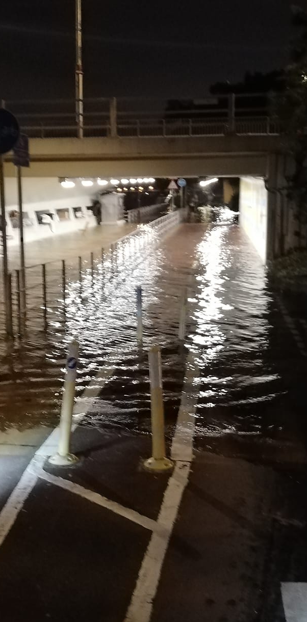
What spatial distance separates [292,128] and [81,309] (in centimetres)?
761

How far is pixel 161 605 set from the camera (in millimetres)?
4912

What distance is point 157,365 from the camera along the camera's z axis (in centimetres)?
698

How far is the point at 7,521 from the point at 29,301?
12166 mm

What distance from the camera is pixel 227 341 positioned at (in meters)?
13.7

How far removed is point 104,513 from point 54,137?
63.4 feet

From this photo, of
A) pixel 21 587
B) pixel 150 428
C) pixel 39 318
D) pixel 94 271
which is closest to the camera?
pixel 21 587

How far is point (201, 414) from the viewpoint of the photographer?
927 centimetres

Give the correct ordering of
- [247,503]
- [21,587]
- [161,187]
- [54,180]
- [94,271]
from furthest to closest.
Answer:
[161,187]
[54,180]
[94,271]
[247,503]
[21,587]

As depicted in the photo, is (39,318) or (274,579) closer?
(274,579)

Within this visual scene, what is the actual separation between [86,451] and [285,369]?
183 inches

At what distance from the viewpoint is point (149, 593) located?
5.04 meters

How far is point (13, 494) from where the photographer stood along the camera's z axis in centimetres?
659

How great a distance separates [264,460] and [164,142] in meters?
17.1

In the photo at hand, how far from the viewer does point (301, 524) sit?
6191 millimetres

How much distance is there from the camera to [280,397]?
1004 cm

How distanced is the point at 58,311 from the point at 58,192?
2172 cm

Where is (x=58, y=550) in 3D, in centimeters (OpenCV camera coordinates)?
(-67, 170, 558)

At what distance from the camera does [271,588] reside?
204 inches

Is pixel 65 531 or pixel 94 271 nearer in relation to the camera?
pixel 65 531

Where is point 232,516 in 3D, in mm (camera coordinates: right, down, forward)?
(626, 1627, 6282)

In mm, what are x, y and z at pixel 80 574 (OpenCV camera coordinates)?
(-484, 1754, 5258)

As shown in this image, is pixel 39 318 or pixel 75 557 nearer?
pixel 75 557
